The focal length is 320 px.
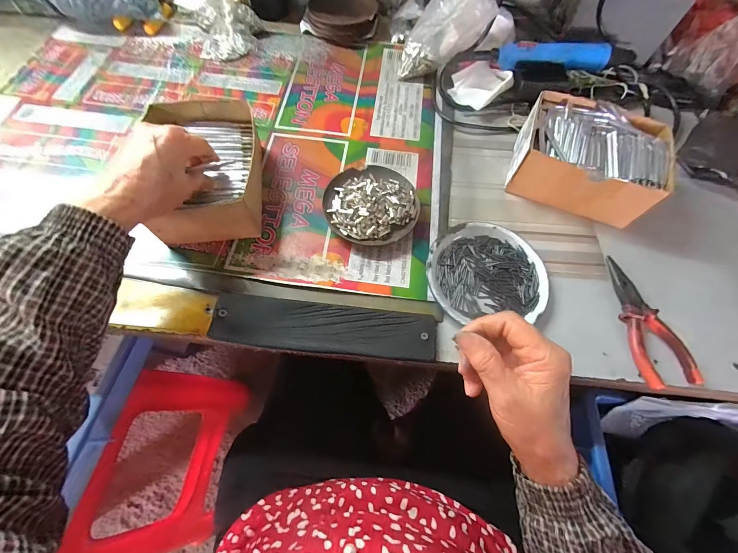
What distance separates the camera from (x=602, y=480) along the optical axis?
37.2 cm

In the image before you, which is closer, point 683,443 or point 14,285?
point 14,285

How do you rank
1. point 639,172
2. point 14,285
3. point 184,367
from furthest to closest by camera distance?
1. point 184,367
2. point 639,172
3. point 14,285

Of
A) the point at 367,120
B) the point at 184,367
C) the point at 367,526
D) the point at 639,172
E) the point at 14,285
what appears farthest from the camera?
the point at 184,367

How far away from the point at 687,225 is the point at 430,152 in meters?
0.37

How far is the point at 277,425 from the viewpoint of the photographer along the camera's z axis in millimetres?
522

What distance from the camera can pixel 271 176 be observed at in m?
0.41

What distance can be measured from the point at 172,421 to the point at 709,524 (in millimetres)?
1080

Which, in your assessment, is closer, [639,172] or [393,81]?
[639,172]

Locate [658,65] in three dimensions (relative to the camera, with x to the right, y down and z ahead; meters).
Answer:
(0.487, -0.355, 0.535)

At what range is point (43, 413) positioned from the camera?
0.21 m

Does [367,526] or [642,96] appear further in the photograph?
[642,96]

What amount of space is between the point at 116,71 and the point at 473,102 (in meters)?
0.55

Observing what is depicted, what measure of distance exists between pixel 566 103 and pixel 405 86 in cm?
23.2

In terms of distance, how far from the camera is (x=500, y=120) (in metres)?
0.48

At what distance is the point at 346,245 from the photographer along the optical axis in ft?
1.23

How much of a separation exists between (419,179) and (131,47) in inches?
20.39

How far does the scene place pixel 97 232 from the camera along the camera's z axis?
0.24 metres

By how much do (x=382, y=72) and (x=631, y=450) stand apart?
644 mm

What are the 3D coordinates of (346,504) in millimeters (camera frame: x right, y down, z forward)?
(-23, 230, 321)

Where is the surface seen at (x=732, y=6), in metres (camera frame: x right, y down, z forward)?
(0.603, -0.449, 0.528)

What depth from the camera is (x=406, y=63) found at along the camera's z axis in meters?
0.49

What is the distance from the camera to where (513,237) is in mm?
383
